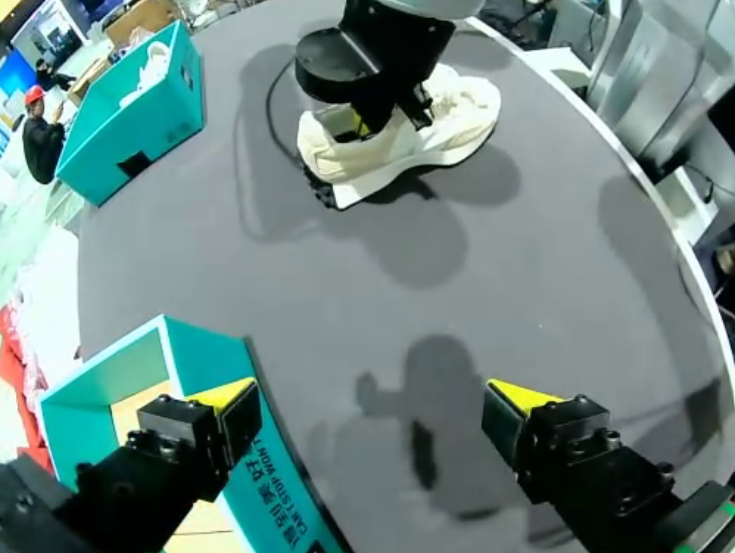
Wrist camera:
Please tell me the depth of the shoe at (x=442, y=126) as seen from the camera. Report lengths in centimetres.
32.9 centimetres
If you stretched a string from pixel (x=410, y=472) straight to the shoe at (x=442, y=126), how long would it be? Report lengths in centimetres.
38.7 centimetres
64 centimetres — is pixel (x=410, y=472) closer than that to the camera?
yes
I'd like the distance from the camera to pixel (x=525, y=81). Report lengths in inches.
16.7 inches
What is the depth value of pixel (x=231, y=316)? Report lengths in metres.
0.351 metres
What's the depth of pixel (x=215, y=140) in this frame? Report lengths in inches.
17.9 inches
